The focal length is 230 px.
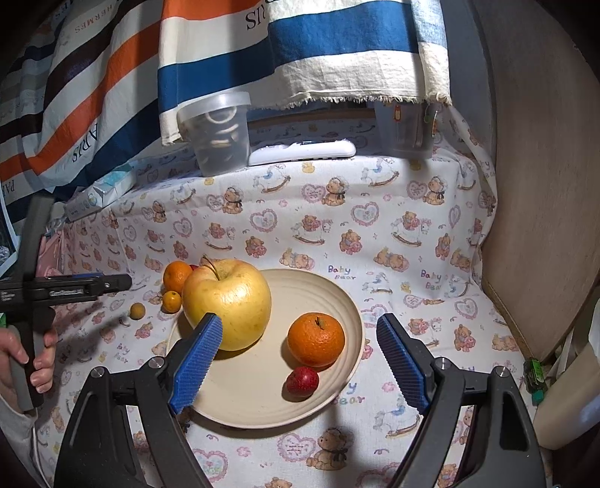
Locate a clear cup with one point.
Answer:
(407, 127)

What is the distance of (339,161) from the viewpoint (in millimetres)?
256

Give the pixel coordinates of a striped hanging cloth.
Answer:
(300, 49)

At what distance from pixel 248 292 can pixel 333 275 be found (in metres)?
0.146

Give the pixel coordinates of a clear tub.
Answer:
[219, 135]

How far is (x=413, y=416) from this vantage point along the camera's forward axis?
12.8 cm

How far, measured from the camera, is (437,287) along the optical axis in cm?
26.5

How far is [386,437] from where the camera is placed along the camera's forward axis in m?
0.121

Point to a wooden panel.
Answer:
[544,187]

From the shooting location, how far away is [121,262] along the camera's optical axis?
365mm

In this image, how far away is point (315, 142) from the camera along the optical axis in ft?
0.866

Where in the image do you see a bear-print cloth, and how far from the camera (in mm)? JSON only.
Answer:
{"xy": [375, 225], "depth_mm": 287}

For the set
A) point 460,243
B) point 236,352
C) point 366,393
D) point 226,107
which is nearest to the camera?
point 366,393

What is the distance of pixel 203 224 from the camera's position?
0.308 metres

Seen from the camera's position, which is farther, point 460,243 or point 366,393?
point 460,243

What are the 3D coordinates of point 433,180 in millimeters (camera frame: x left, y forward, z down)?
(-168, 245, -92)

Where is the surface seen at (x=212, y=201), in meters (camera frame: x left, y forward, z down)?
(0.119, 0.291, -0.070)

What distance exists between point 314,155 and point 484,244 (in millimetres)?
265

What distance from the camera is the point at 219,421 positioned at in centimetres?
12.6

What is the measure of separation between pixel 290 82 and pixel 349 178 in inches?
5.25

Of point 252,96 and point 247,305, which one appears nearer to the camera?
point 247,305

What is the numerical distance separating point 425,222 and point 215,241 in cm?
29.0

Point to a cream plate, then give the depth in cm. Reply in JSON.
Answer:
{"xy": [337, 296], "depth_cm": 24.3}
